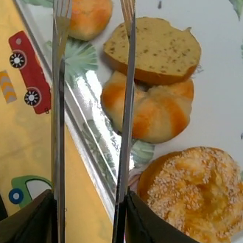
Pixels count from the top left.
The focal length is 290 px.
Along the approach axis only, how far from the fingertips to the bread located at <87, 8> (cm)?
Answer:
26.4 cm
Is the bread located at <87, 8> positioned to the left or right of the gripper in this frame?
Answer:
left
